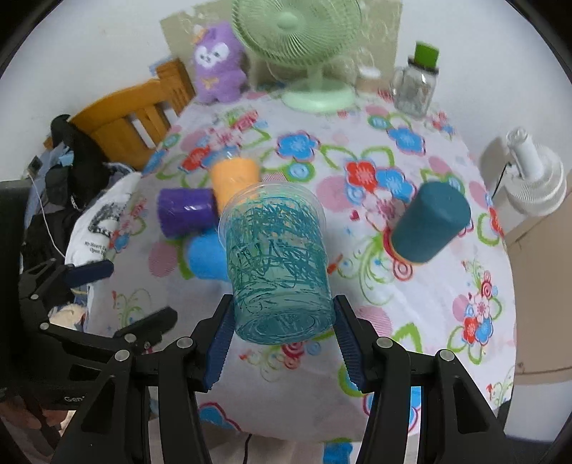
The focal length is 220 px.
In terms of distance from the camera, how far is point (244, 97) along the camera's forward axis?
1.501 feet

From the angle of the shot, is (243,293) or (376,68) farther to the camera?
(376,68)

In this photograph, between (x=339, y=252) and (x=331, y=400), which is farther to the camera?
(x=339, y=252)

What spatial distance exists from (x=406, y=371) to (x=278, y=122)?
445 mm

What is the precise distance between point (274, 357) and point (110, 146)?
3.247ft

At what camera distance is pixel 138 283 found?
0.273m

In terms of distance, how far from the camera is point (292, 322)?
101 millimetres

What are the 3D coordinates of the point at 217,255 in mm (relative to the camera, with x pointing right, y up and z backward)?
(-67, -11, -214)

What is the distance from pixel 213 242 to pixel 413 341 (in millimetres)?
254

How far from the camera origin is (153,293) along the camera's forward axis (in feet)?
0.868

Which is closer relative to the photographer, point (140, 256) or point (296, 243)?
point (296, 243)

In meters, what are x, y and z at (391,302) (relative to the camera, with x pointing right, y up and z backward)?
(0.126, -0.070, -0.233)

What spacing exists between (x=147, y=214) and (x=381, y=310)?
385mm

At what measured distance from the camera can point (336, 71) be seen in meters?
0.429

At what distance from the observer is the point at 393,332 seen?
0.218 meters

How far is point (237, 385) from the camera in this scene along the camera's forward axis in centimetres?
20.9

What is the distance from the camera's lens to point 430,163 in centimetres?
31.9
